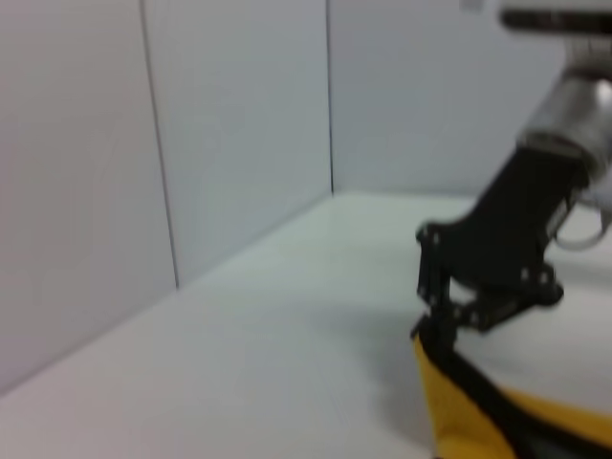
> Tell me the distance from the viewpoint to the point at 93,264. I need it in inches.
19.0 inches
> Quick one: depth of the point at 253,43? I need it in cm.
65.9 centimetres
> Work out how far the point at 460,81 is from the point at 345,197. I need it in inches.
9.0 inches
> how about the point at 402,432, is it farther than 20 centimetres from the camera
yes
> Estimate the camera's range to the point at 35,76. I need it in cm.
40.6 centimetres
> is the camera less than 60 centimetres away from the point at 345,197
no
